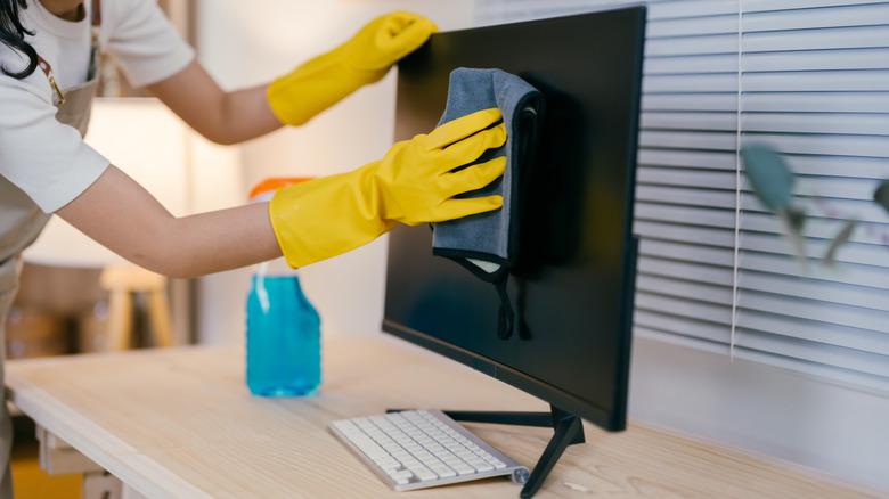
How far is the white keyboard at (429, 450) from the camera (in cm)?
101.7
